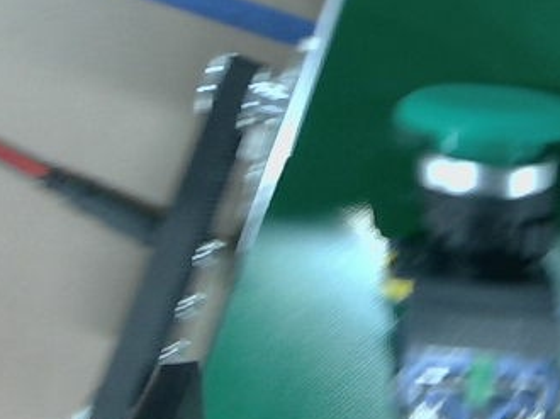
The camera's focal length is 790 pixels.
**Question:** How far in the gripper's pointing direction does the green button at <474, 121> lie beyond the fingertips?
**Answer:** 19 millimetres

**Question:** How far must I translate sideways so my jaws align with the green button at <474, 121>?
**Answer:** 9 millimetres right

**Question:** If I want the jaws centered on the green button at <474, 121> vertically in the wrist view, how far up or down do I go?
**Answer:** 50 millimetres up

